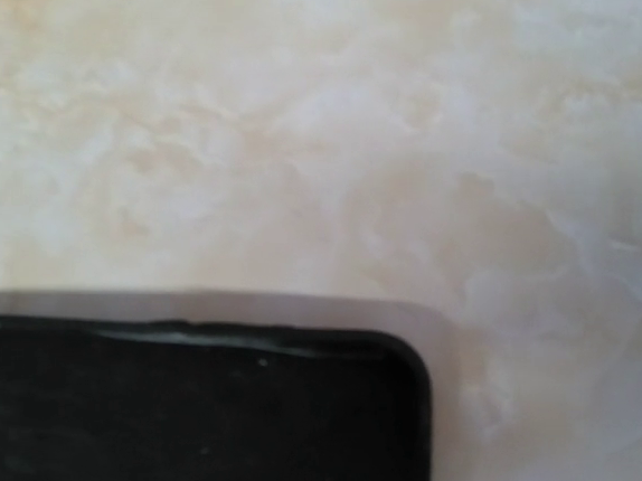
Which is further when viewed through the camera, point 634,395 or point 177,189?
point 177,189

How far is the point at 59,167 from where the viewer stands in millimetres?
162

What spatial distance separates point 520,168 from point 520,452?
7.0cm

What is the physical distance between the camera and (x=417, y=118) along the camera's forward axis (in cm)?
14.5

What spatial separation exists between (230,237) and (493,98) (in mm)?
77

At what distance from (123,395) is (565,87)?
0.141 metres

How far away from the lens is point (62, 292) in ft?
0.510

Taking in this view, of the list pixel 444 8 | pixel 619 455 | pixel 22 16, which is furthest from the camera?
pixel 22 16

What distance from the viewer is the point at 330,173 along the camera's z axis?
14.6 centimetres

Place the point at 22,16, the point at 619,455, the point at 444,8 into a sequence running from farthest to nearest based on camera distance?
the point at 22,16, the point at 444,8, the point at 619,455

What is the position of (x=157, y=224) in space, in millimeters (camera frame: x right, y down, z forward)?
(-45, -4, 153)

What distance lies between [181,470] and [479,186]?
10.4cm

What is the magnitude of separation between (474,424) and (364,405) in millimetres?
27

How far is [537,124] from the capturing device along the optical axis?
0.139 meters

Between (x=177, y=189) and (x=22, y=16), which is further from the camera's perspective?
(x=22, y=16)

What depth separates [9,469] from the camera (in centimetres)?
14.7

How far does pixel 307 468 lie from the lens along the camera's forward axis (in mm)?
132

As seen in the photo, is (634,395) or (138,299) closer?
(634,395)

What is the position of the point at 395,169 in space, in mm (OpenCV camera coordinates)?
(19, -18, 144)

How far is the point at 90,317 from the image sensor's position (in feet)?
0.500

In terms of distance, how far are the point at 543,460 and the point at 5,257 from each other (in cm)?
16.1

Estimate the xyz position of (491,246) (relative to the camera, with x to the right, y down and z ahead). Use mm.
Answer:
(42, 2, 136)

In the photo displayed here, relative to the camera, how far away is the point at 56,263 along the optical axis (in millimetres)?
157
